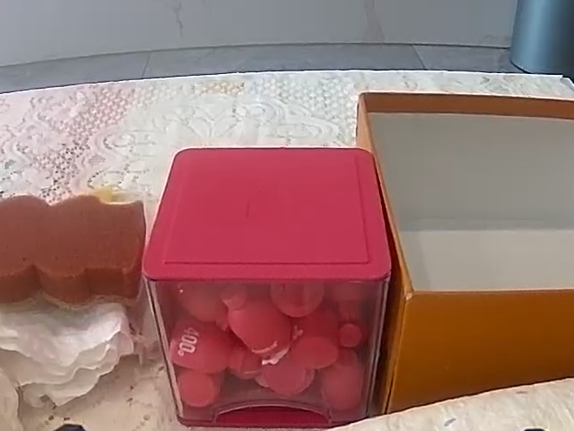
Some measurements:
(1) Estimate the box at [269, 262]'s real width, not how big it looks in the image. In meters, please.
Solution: Best guess: 0.109 m.
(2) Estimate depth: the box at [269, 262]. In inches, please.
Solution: Somewhere near 11.6 in.
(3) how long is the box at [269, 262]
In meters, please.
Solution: I make the box at [269, 262] about 0.154 m.
